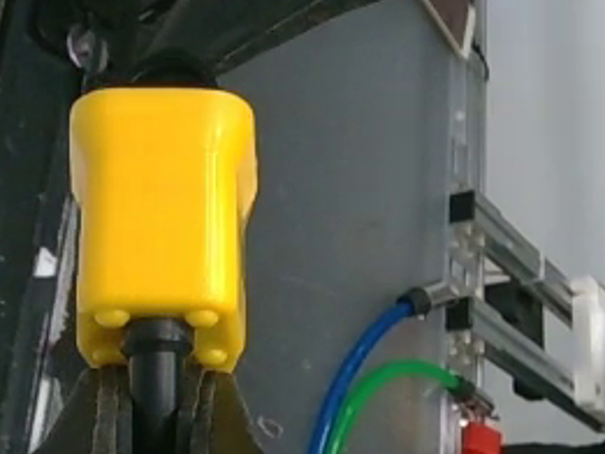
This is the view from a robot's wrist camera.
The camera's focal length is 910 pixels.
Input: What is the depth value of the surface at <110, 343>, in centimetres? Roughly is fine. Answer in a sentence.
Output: The surface at <110, 343> lies at roughly 13 centimetres from the camera.
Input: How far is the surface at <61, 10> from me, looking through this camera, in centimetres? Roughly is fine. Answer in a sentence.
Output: The z-distance from the camera to the surface at <61, 10> is 50 centimetres.
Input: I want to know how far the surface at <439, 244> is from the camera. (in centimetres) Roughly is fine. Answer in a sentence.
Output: The distance from the camera to the surface at <439, 244> is 87 centimetres.
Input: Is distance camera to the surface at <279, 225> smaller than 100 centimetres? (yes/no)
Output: yes
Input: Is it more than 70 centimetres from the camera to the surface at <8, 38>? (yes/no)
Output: no
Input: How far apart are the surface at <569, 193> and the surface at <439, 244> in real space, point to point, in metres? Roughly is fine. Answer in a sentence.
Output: Going straight from the surface at <569, 193> to the surface at <439, 244> covers 1.74 metres.
